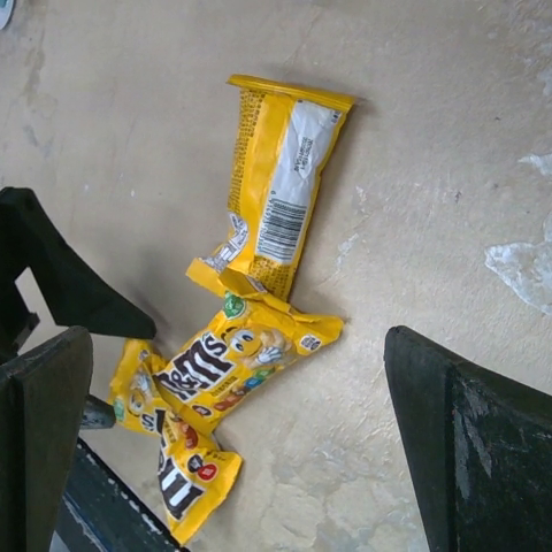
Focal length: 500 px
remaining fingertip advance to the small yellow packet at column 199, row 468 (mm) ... 20
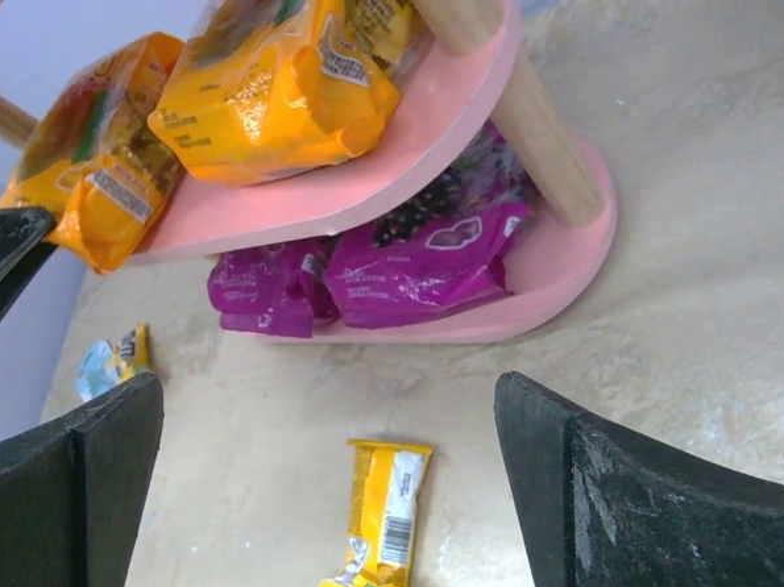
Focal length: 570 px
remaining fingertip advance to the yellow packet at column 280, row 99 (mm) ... 130
